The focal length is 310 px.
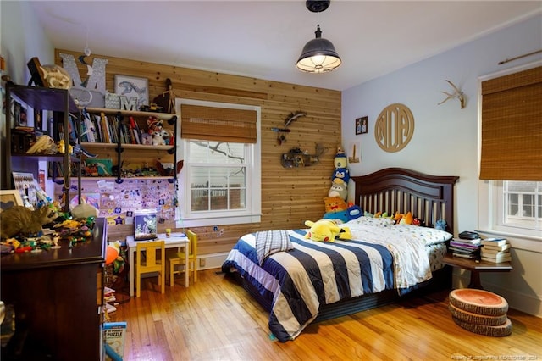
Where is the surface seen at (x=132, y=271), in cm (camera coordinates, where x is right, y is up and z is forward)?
(-144, -95, 323)

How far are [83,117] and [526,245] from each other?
448 centimetres

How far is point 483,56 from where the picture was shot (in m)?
3.14

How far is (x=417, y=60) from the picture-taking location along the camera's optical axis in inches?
149

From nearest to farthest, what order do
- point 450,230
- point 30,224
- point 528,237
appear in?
1. point 30,224
2. point 528,237
3. point 450,230

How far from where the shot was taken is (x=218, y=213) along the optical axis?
164 inches

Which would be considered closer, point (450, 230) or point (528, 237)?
point (528, 237)

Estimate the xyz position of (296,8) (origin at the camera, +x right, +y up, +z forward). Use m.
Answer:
(0.21, 1.41, 2.57)

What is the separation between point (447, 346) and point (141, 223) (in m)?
3.13

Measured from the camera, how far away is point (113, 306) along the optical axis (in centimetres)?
288

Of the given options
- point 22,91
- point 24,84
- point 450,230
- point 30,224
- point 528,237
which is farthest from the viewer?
point 450,230

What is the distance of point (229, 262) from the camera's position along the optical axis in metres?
3.60

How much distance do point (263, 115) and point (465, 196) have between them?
2.68 meters

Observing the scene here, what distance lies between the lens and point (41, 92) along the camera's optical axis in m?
1.83

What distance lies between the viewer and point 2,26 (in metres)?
1.78

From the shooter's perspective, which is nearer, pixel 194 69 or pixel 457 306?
pixel 457 306

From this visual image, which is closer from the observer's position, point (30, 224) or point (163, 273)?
point (30, 224)

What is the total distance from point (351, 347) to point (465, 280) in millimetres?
1837

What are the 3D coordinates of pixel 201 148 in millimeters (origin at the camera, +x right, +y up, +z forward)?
(-924, 420, 4117)

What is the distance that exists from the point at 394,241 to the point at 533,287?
124 cm

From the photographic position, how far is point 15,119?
6.12ft

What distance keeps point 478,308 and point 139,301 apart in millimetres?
3018

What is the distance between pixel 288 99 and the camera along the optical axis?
15.2 ft
